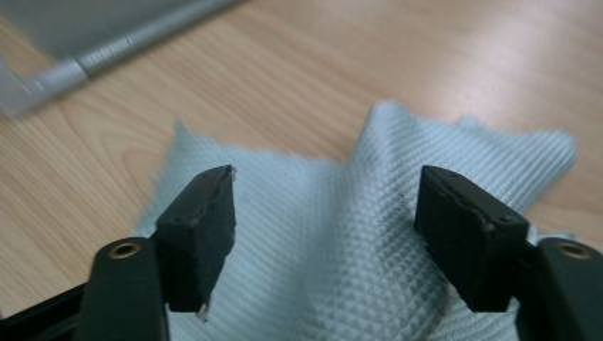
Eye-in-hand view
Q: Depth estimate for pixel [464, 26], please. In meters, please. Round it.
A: 0.24 m.
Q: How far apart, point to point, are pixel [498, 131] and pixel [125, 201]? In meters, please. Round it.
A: 0.20 m.
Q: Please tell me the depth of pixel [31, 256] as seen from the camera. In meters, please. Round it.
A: 0.11 m.
